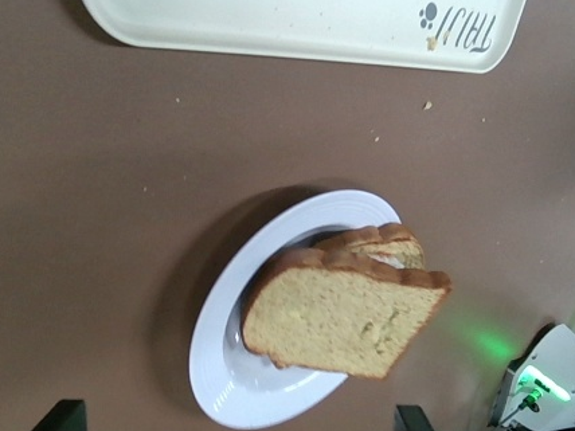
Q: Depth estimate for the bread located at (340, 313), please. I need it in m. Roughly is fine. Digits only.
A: 0.39
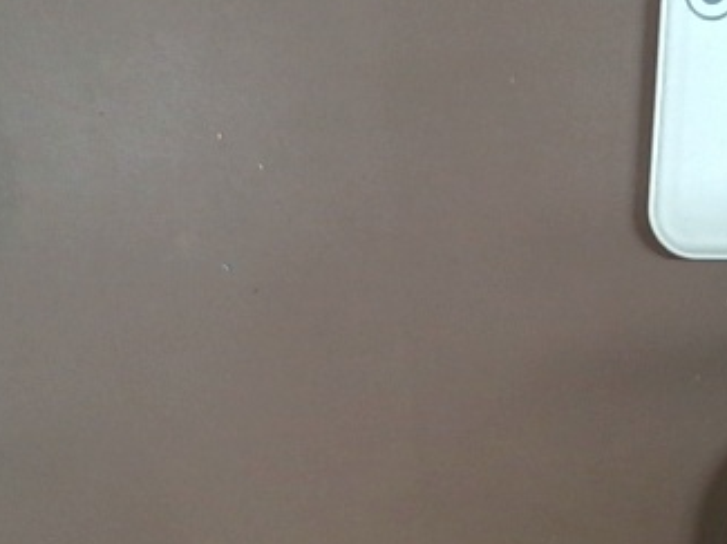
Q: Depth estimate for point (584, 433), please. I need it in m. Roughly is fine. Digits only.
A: 0.60
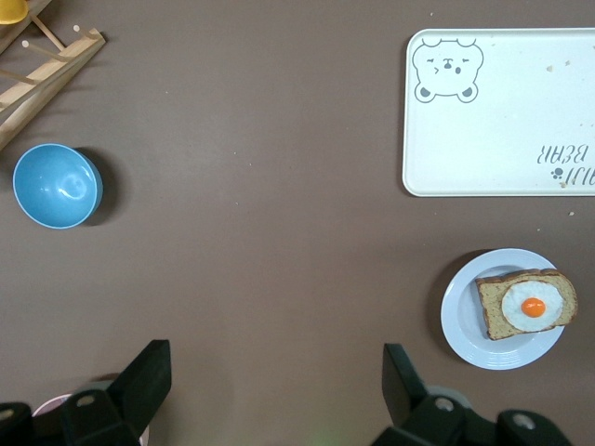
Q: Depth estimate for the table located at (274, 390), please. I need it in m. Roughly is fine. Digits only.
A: 0.68
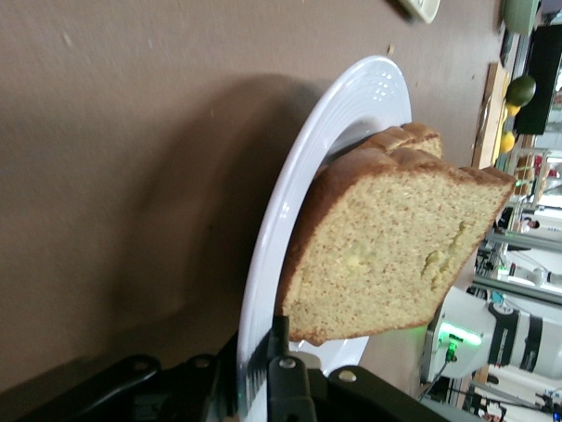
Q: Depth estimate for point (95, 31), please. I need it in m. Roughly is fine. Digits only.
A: 0.11
